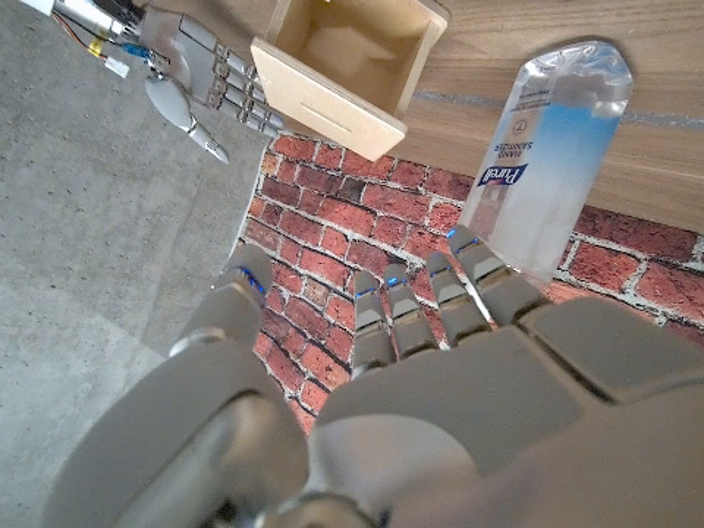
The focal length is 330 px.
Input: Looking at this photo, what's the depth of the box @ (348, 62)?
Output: Seen from the camera, the box @ (348, 62) lies at a depth of 0.412 meters.
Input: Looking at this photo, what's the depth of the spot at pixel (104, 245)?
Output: Seen from the camera, the spot at pixel (104, 245) lies at a depth of 0.872 meters.
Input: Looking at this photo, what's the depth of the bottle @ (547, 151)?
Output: Seen from the camera, the bottle @ (547, 151) lies at a depth of 0.256 meters.
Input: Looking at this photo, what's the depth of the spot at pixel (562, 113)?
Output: Seen from the camera, the spot at pixel (562, 113) lies at a depth of 0.257 meters.
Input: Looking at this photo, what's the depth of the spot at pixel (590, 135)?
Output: Seen from the camera, the spot at pixel (590, 135) lies at a depth of 0.254 meters.
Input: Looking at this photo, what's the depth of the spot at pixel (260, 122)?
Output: Seen from the camera, the spot at pixel (260, 122) lies at a depth of 0.540 meters.
